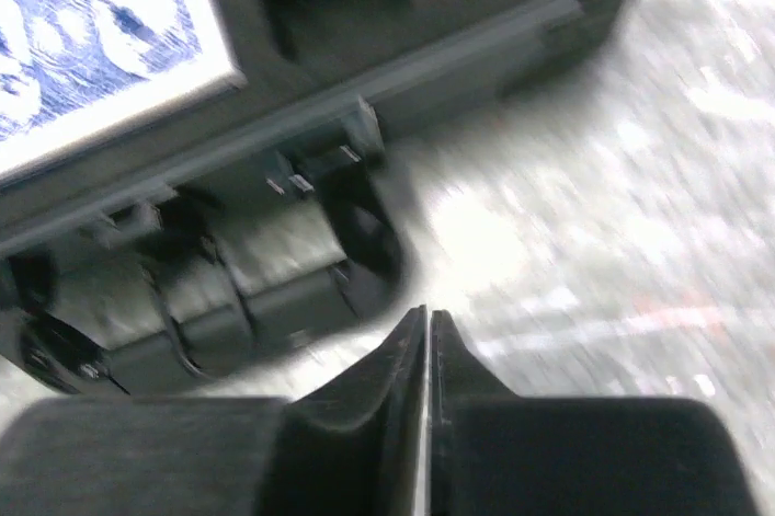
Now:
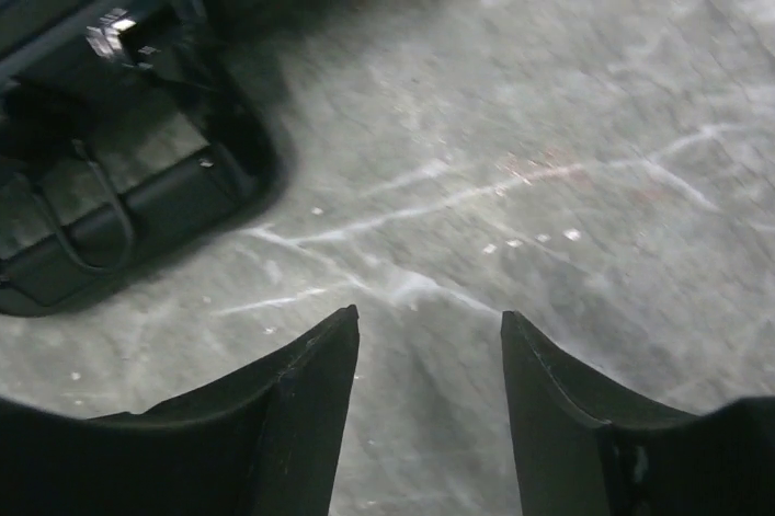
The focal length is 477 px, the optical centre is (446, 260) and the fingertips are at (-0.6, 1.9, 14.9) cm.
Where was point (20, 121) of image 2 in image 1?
[169, 230]
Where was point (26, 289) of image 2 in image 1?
[123, 383]
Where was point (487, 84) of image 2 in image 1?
[624, 220]
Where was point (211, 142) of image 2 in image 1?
[348, 256]
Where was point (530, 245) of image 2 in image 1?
[657, 387]
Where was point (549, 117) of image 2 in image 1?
[686, 259]
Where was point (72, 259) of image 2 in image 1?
[181, 358]
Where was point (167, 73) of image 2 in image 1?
[325, 193]
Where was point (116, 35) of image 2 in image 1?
[287, 157]
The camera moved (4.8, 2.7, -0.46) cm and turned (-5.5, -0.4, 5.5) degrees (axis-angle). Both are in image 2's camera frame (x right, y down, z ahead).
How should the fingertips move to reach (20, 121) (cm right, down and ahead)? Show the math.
Same point in image 1: (169, 230)
Lens distortion: small
Without the rotation = (169, 230) rotated by (5.5, 0.4, -5.5) degrees = (167, 211)
Shift in x = 167 - 20 = 147 px
Pixels from centre = 167 - 446 = -279 px
Depth = (focal length × move right - pixels from centre × move ahead) / shift = (477 × 4.8 - (-279) × (-0.46)) / 147 = (2289.6 - 128.34) / 147 = 2161.26 / 147 = 14.7 cm
Right of the camera ≈ -13.3 cm
Down from the camera ≈ -4.4 cm
Offset = (right, down, depth) - fingertips = (-13.3, -4.4, 14.7) - (-0.6, 1.9, 14.9) = (-12.7, -6.3, -0.2) cm
Would closing now pinch that exact spot? no
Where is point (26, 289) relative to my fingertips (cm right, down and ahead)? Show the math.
Same point in image 1: (123, 383)
Lens distortion: small
Without the rotation = (123, 383) rotated by (5.5, 0.4, -5.5) degrees = (146, 364)
Shift in x = 146 - 26 = 120 px
Pixels from centre = 146 - 446 = -300 px
Depth = (focal length × move right - pixels from centre × move ahead) / shift = (477 × 4.8 - (-300) × (-0.46)) / 120 = (2289.6 - 138) / 120 = 2151.6 / 120 = 17.9 cm
Right of the camera ≈ -16.0 cm
Down from the camera ≈ 1.1 cm
Offset = (right, down, depth) - fingertips = (-16.0, 1.1, 17.9) - (-0.6, 1.9, 14.9) = (-15.4, -0.8, 3.0) cm
Would closing now pinch that exact spot? no
